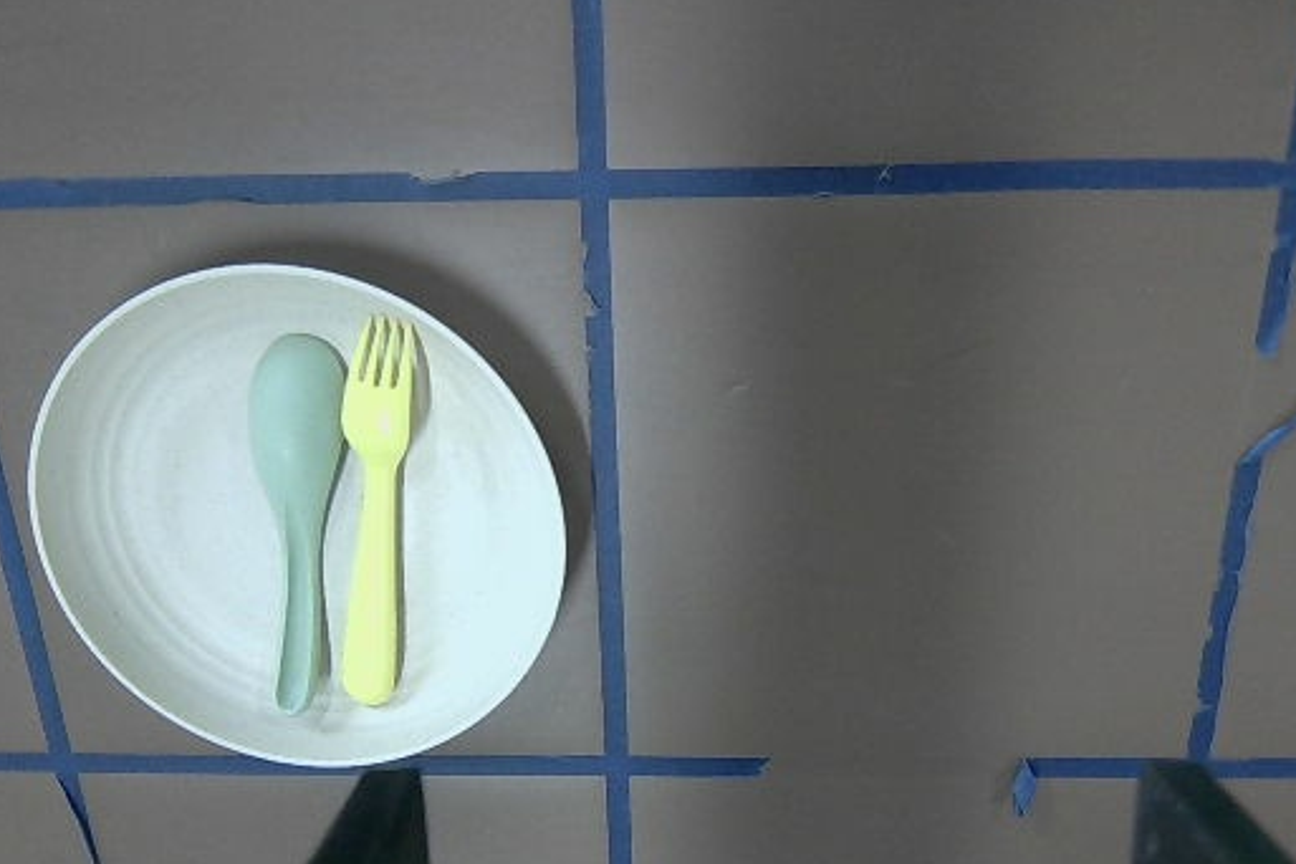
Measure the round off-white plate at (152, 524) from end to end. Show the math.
Physical span ≈ 19.7 cm
Edge pixels: (101, 320), (488, 708)
Apparent span = √((488 − 101)² + (708 − 320)²) = 548 px
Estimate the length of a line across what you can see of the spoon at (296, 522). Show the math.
Physical span ≈ 14.7 cm
Edge pixels: (296, 334), (296, 711)
Apparent span = 711 − 334 = 377 px
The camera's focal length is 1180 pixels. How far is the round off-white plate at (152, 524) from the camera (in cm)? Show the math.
Distance from the camera = focal length × physical span / apparent span = 1180 × 19.7 / 548 = 42.4 cm
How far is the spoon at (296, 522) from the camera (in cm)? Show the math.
Distance from the camera = focal length × physical span / apparent span = 1180 × 14.7 / 377 = 46.0 cm
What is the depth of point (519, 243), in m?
0.419
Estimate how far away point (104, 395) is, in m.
0.428
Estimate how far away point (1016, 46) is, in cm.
38.7
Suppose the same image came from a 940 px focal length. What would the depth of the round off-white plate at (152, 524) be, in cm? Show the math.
Distance from the camera = focal length × physical span / apparent span = 940 × 19.7 / 548 = 33.8 cm
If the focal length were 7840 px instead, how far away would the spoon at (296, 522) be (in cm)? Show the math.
Distance from the camera = focal length × physical span / apparent span = 7840 × 14.7 / 377 = 305.7 cm
